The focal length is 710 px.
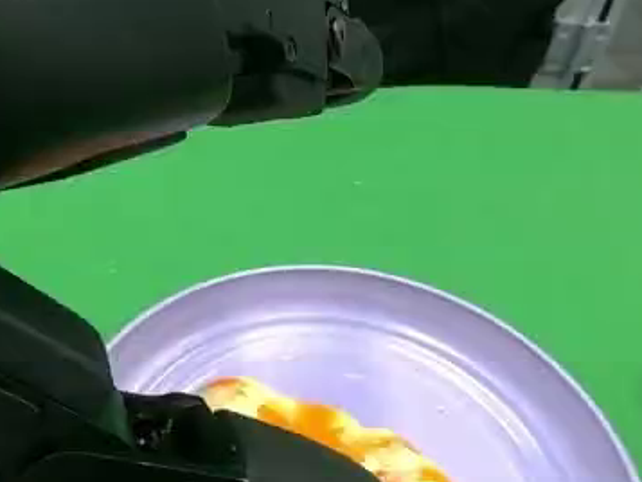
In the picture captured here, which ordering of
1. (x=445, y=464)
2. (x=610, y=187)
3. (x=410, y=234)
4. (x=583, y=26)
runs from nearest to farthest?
(x=445, y=464) < (x=410, y=234) < (x=610, y=187) < (x=583, y=26)

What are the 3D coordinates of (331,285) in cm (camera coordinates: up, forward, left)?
(-1.9, 30.8, -0.4)

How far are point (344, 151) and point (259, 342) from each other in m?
0.195

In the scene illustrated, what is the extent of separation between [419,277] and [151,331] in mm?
147

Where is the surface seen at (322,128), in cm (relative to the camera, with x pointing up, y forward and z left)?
(7.3, 47.7, 0.0)

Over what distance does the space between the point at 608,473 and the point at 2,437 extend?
22.4 cm

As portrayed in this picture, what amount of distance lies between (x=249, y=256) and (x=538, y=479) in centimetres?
16.9

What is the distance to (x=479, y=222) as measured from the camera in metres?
0.411

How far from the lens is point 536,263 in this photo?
0.386m

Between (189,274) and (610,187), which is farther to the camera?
(610,187)

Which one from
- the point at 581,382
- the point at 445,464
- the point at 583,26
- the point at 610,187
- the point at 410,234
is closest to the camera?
the point at 445,464

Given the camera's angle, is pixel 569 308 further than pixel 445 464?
Yes

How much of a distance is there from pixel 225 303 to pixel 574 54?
0.753 m

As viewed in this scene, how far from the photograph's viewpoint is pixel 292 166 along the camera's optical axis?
43.3 centimetres

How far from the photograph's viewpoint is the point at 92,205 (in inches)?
14.63

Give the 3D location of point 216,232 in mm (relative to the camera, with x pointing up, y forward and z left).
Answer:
(4, 367, 54)

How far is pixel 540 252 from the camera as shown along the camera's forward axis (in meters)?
0.394

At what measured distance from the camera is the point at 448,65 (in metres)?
0.897

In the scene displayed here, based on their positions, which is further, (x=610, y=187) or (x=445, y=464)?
(x=610, y=187)

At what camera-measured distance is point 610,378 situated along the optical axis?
1.053 ft

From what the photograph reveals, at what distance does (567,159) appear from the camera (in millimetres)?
489

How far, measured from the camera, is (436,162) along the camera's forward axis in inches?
18.12

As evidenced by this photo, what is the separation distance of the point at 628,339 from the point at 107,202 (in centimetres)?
27.0
